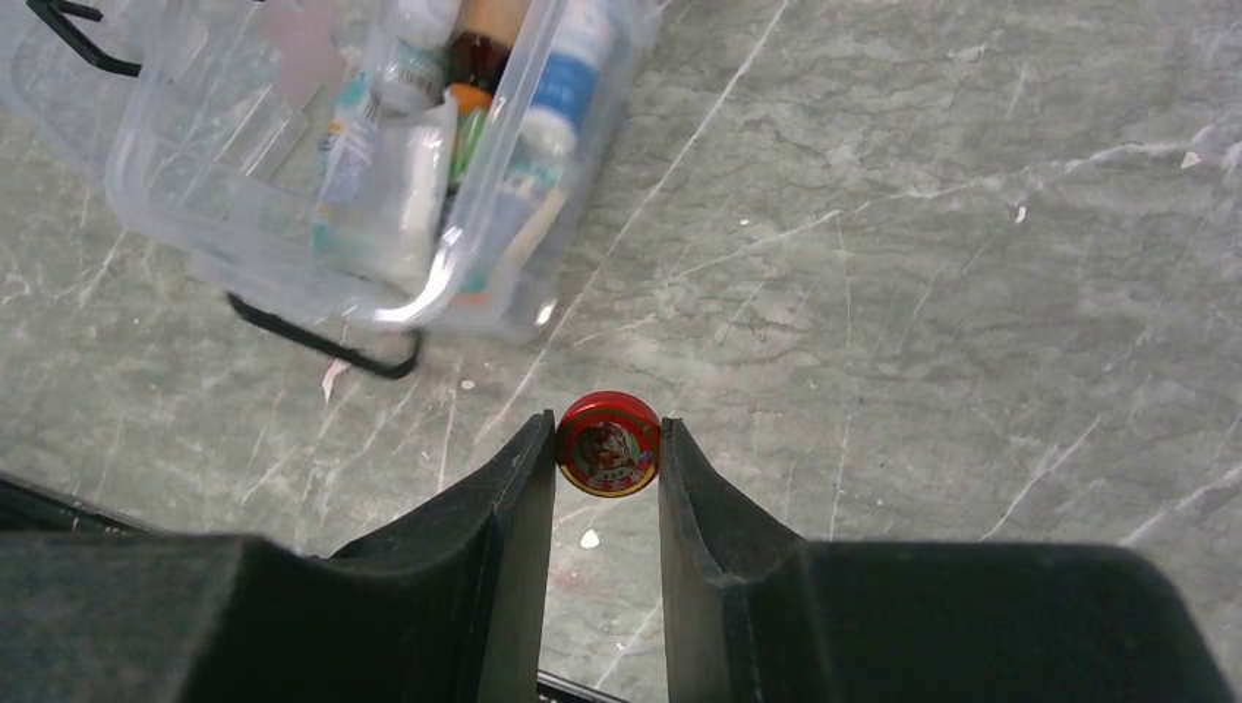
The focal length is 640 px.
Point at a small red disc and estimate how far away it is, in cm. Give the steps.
Location: (610, 423)
Endpoints: (608, 391), (608, 497)
Size in the image = 497 - 391 = 106 px
Actual size ~ 2.6 cm
Distance from the camera = focal length * actual size / size in the image = 640 * 2.6 / 106 = 15.7 cm
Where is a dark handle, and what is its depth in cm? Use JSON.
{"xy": [71, 35], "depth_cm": 35.9}
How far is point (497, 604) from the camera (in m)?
0.076
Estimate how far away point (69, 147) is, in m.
0.423
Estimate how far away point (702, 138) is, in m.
0.334
